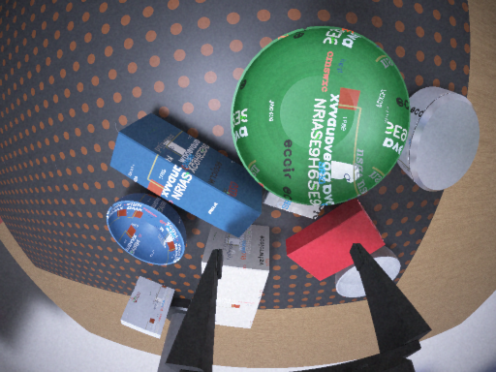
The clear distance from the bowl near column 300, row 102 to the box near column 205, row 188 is 0.009 m.
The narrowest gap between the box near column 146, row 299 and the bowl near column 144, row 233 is 0.103 m.
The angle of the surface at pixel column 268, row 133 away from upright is 62 deg.
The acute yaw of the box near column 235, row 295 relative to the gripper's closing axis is 83 deg.
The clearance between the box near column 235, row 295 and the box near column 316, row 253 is 0.020 m.
